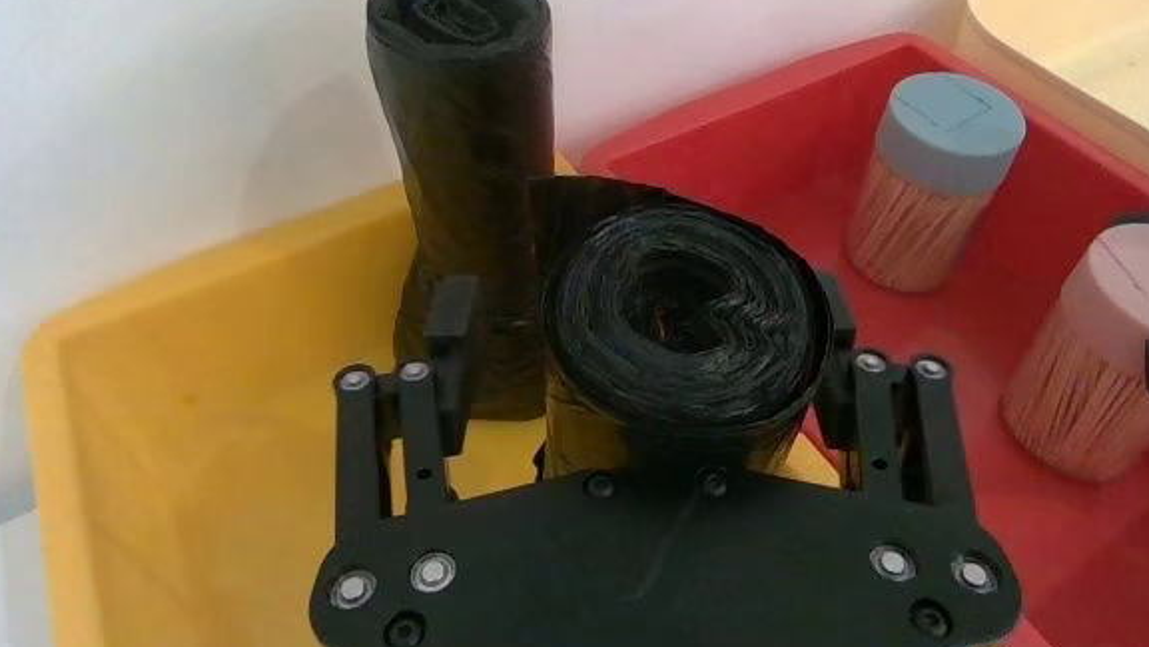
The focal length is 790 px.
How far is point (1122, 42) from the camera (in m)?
0.500
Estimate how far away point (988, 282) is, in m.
0.341
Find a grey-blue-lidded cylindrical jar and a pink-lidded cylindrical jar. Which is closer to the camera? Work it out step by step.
Grey-blue-lidded cylindrical jar: pixel (948, 136), depth ≈ 28.7 cm
Pink-lidded cylindrical jar: pixel (1078, 406), depth ≈ 25.5 cm
Comparison: 25.5 < 28.7
Closer to the camera: pink-lidded cylindrical jar
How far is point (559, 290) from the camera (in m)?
0.140
